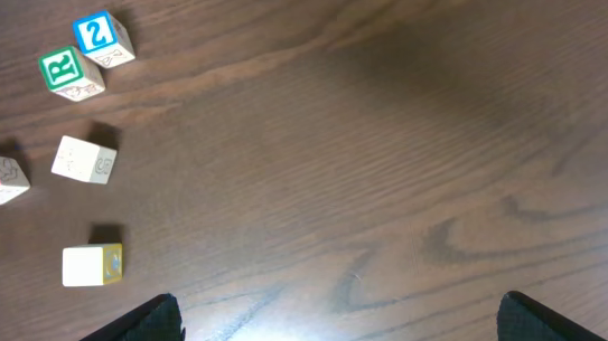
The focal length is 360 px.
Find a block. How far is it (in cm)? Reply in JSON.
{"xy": [2, 178], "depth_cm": 28.6}
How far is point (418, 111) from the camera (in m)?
0.33
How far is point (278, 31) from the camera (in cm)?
32.7
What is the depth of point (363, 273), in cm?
31.6
